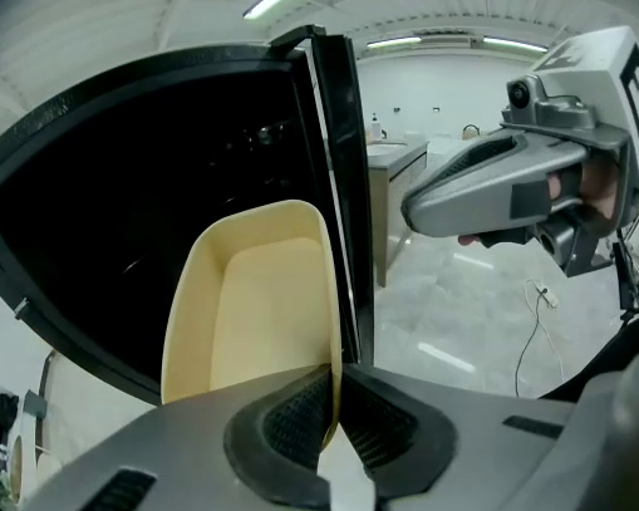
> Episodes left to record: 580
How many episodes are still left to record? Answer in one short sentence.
There are 580 episodes left to record.
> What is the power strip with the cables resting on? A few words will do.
The shiny pale floor
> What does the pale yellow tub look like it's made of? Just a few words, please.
Smooth plastic
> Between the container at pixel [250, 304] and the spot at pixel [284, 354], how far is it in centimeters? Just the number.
5.0
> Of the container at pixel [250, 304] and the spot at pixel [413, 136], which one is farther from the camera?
spot at pixel [413, 136]
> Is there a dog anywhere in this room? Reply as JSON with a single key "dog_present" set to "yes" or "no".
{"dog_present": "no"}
